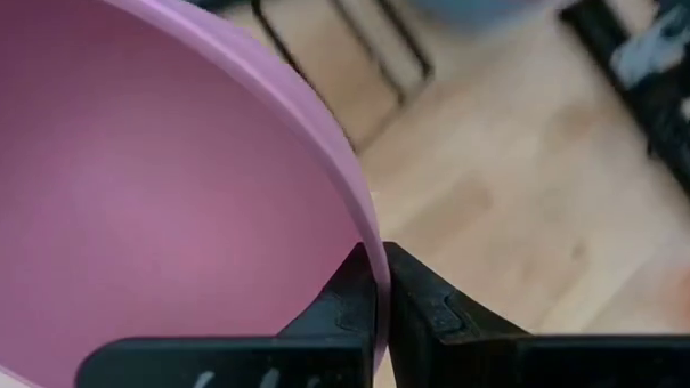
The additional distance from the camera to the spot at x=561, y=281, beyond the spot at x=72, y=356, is 30.9cm.
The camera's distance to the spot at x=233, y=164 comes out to 12.8cm.
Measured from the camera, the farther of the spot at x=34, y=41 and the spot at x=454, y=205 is the spot at x=454, y=205.
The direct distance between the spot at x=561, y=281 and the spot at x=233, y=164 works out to 46.2cm.
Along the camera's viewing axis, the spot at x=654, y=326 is 47.8cm out.
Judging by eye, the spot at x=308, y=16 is 43.3cm from the camera.
